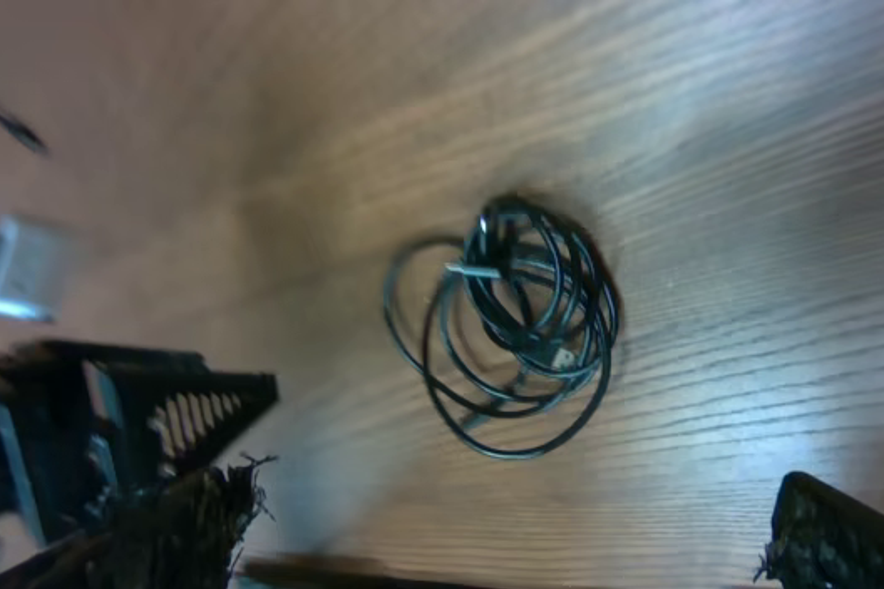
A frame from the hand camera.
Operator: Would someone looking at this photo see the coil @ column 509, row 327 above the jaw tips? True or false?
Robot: True.
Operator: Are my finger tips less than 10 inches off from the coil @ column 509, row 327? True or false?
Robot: True.
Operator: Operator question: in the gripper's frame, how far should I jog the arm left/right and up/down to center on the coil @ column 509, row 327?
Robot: Left by 0.1 inches, then down by 2.7 inches.
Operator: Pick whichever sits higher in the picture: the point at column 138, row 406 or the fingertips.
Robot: The point at column 138, row 406.
